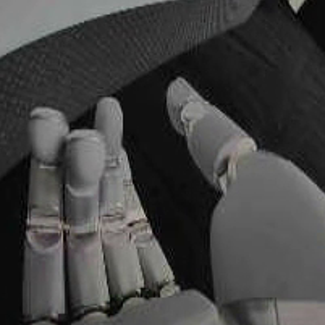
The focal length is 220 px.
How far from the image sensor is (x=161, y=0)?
238 millimetres

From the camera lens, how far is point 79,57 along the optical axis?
0.22 meters

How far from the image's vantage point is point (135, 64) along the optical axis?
0.31m

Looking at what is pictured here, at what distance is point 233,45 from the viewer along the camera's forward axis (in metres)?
1.12

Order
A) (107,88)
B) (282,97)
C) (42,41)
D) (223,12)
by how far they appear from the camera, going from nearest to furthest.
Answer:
(42,41) → (107,88) → (223,12) → (282,97)

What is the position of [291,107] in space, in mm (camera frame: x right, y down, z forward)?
(761, -266, 1144)

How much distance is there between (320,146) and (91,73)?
4.612ft

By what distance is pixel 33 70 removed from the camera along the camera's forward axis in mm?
178

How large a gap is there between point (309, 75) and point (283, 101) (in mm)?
524

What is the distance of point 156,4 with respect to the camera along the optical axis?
0.25 metres

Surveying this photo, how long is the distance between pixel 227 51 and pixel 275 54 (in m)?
0.45

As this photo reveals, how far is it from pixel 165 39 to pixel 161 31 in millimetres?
24

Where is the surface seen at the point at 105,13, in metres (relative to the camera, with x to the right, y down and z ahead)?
(-0.057, -0.117, 0.195)

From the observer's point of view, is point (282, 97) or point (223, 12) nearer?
point (223, 12)

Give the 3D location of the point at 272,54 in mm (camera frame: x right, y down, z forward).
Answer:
(702, -568, 1244)

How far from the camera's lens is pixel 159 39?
31.3cm

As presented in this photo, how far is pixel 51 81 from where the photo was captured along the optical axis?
0.20 meters

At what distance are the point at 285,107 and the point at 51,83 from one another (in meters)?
1.24

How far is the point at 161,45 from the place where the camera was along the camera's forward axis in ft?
1.08

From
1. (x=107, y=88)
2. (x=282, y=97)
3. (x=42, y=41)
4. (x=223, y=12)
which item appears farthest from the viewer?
(x=282, y=97)

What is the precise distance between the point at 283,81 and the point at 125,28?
1.27 metres

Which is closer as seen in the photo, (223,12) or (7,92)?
(7,92)
